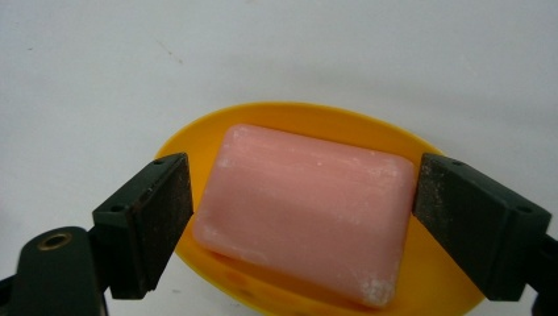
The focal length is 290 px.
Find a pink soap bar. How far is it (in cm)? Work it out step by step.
Position in the image: (303, 213)
Edges: (204, 192), (404, 235)
Size in pixels = sqrt((404 - 204)^2 + (235 - 192)^2) = 205 px
True size ≈ 7.5 cm
Distance from the camera = focal length * true size / size in pixels = 290 * 7.5 / 205 = 10.6 cm
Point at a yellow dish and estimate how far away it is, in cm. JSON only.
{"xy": [275, 292], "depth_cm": 10.1}
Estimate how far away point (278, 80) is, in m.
0.19
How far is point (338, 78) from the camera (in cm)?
17.8
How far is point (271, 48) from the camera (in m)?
0.20
